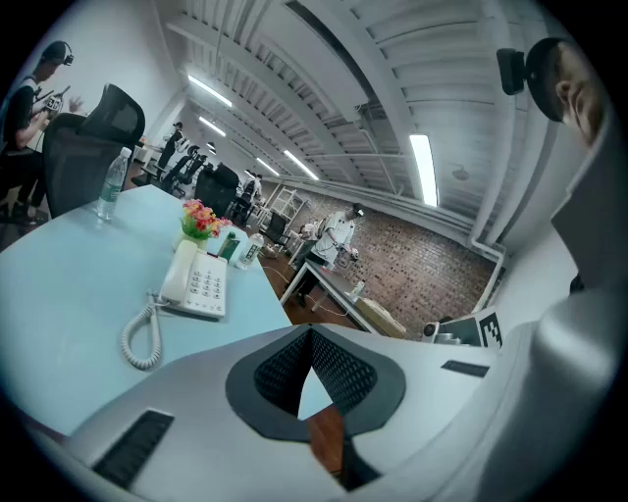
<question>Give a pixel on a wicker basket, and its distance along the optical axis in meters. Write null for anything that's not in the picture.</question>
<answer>null</answer>
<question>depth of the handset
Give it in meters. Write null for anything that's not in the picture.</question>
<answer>0.27 metres.</answer>
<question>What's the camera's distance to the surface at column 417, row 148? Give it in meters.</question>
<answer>1.17 metres.</answer>
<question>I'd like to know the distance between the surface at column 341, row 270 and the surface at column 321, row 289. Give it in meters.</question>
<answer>0.66 metres.</answer>
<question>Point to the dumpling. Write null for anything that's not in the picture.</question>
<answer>null</answer>
